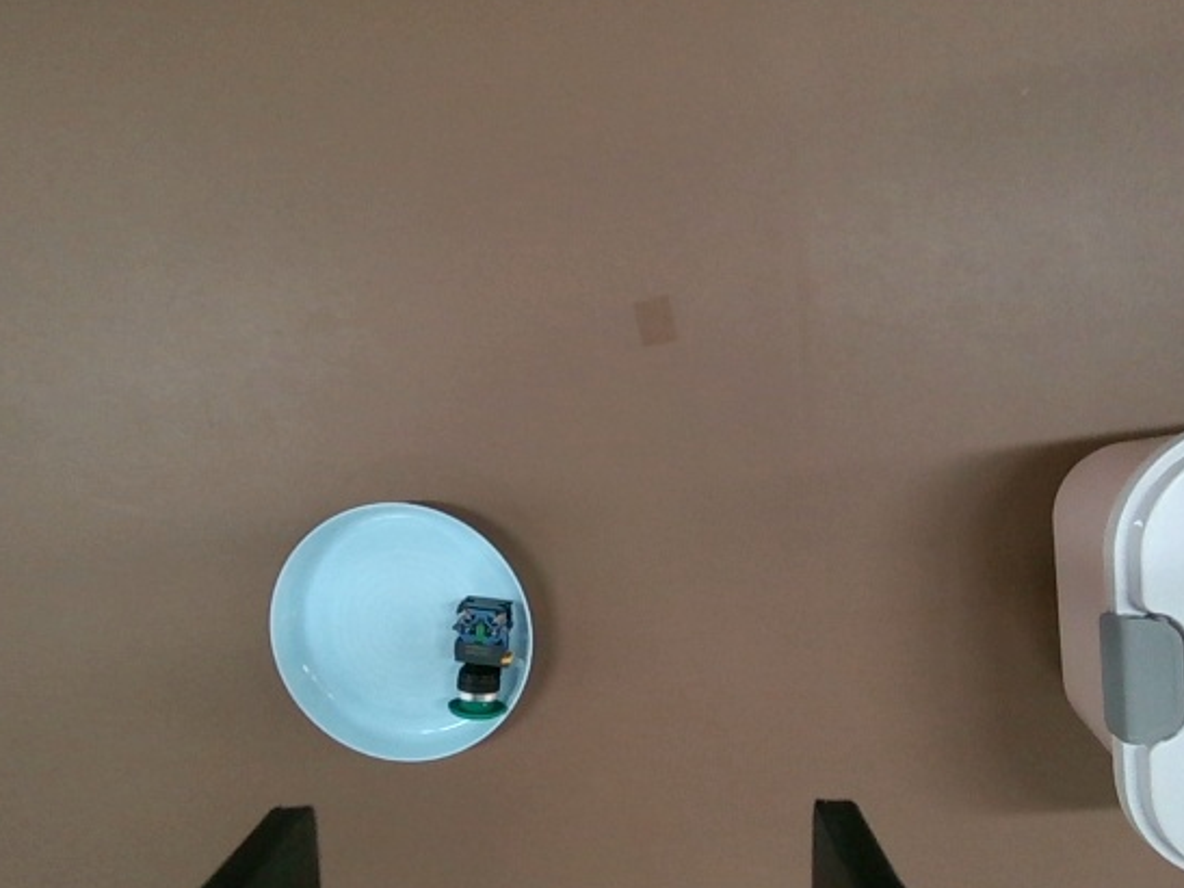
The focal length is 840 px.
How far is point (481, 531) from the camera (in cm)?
57.6
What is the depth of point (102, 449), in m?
0.59
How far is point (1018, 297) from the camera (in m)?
0.53
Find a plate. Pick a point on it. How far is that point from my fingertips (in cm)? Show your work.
Where the fingertips would meet: pixel (571, 818), depth: about 16.4 cm
Plate: pixel (373, 583), depth: about 58.5 cm
Forward = object depth - fingertip depth = 58.5 - 16.4 = 42.1 cm
Right of the fingertips: about -16.4 cm
Down from the fingertips: about -0.5 cm
Total distance = sqrt(forward^2 + right^2 + down^2) = sqrt(42.1^2 + (-16.4)^2 + (-0.5)^2) = 45.2 cm
